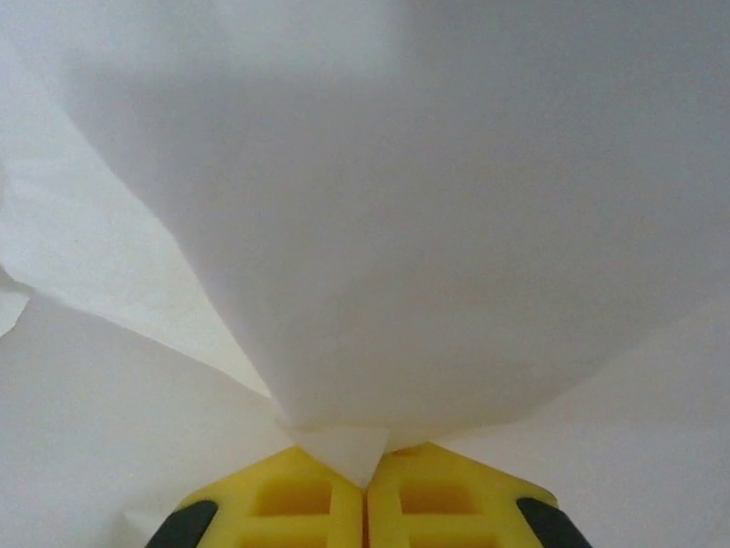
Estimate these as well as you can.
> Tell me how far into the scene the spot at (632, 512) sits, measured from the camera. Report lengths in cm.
10.8 centimetres.
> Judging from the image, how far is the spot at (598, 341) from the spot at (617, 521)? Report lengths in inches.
1.9 inches.
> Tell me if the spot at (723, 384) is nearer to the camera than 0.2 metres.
Yes.
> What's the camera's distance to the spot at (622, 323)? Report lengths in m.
0.095 metres.
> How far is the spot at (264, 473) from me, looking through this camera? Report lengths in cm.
7.0 centimetres.
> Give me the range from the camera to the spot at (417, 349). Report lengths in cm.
9.2 centimetres.
